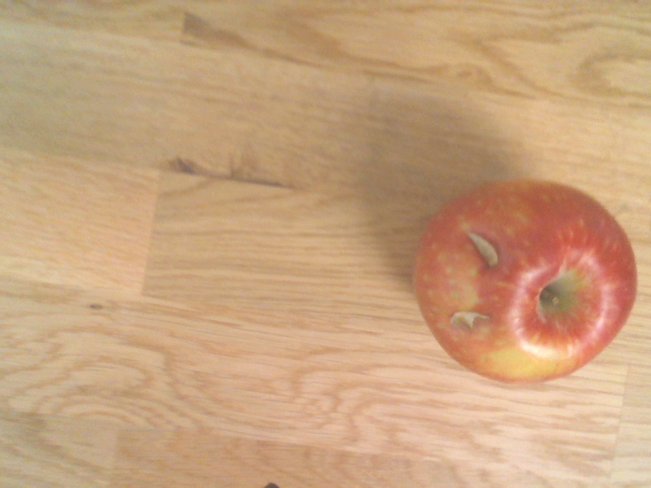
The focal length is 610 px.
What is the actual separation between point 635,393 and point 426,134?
0.140 m

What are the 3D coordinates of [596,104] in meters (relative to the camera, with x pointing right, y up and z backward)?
(0.112, 0.056, -0.258)

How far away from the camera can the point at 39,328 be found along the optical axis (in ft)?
0.820

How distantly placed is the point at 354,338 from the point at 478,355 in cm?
6.1

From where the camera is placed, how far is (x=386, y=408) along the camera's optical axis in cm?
25.8

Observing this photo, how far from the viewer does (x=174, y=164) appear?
0.250 meters

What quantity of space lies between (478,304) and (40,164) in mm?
177

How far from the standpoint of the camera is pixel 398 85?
0.253 metres

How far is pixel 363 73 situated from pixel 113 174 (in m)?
0.109

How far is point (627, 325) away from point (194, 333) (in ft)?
0.588

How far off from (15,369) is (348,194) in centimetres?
15.1

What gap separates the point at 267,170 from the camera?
0.827ft

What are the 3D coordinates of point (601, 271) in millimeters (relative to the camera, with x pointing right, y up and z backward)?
(91, -11, -206)

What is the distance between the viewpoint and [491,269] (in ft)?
0.661

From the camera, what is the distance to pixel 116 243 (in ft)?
0.821

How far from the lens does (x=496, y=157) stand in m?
0.257

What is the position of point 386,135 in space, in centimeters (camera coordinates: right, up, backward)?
(2.4, 4.2, -25.4)

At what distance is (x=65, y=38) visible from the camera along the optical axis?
24.6 cm
